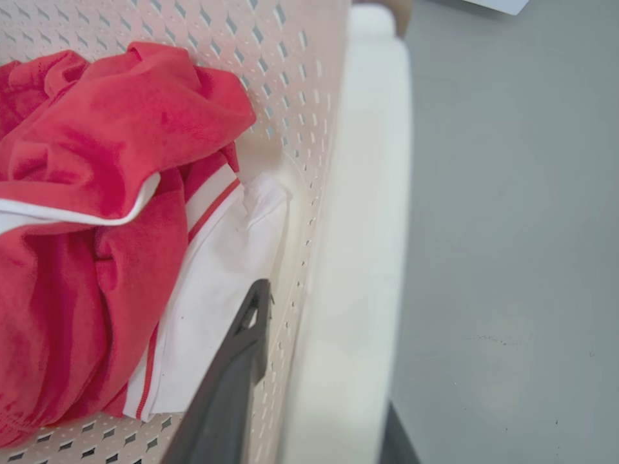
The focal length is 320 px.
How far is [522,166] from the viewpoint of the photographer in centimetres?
22.6

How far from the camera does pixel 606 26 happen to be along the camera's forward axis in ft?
0.792

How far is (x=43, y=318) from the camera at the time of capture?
118 millimetres

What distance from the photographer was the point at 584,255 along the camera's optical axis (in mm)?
213

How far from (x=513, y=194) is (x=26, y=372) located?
0.286 m

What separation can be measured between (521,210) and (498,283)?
52 mm

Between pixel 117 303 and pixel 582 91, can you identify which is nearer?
pixel 117 303

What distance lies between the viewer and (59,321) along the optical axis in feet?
0.414

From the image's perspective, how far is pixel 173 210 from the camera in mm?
144

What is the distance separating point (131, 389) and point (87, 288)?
67mm

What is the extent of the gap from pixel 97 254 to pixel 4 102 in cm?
14.3

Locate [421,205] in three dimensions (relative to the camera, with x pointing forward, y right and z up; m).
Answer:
(0.224, 0.076, 0.017)

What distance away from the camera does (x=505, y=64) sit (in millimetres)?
240

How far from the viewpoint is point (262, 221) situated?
18.9 cm

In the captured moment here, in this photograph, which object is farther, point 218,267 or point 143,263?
point 218,267

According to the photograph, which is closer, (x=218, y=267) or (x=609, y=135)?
(x=218, y=267)

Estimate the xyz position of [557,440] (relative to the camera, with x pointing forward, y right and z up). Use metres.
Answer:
(0.192, 0.155, -0.130)

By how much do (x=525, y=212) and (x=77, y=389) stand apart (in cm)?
27.9

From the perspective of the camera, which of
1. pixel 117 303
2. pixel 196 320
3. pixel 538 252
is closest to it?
pixel 117 303

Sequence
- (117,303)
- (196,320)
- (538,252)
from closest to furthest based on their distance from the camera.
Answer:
(117,303) → (196,320) → (538,252)

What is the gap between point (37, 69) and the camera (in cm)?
17.0

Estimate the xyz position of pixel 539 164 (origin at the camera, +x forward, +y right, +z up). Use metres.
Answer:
(0.225, 0.154, 0.045)

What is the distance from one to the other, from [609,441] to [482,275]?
0.421 ft
